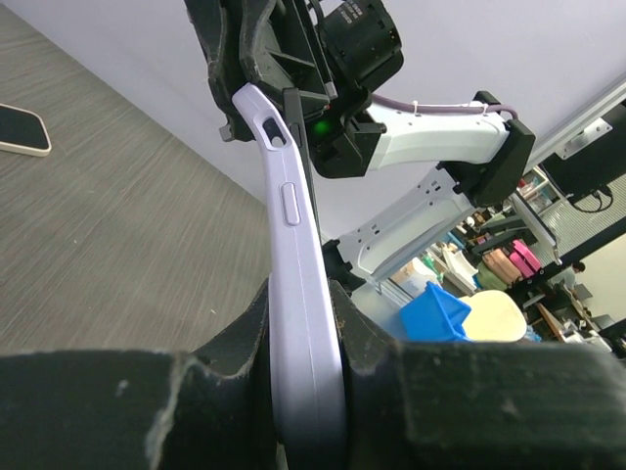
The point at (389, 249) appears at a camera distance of 56.7 centimeters.
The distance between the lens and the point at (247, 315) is 10.1 centimeters.
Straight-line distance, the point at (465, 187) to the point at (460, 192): 0.9 centimeters.
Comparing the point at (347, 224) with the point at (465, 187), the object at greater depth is the point at (347, 224).
